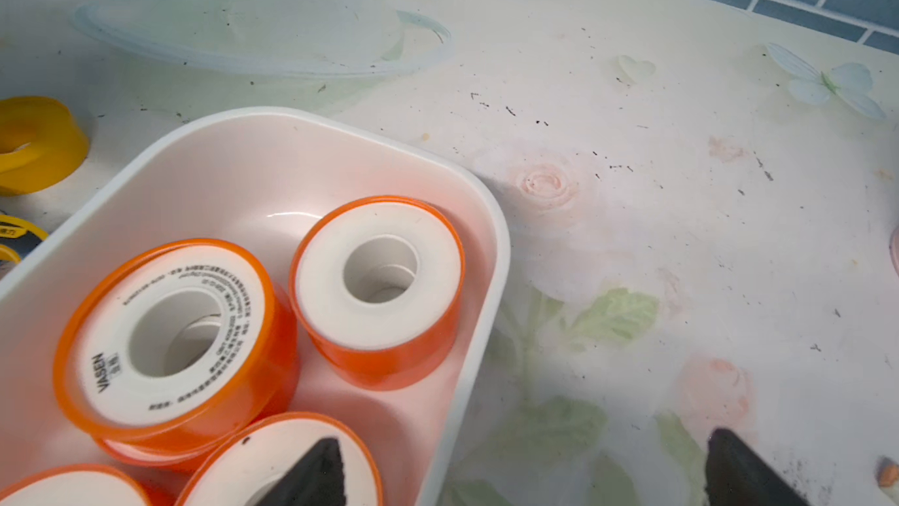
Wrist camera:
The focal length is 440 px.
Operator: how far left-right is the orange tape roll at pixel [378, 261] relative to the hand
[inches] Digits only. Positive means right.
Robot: -2.6
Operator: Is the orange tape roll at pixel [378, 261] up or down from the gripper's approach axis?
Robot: down
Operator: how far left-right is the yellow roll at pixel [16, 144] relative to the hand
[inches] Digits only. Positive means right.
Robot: -11.3
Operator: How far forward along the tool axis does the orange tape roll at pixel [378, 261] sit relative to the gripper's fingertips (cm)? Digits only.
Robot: 11.5
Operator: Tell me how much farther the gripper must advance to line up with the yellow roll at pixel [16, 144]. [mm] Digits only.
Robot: 174
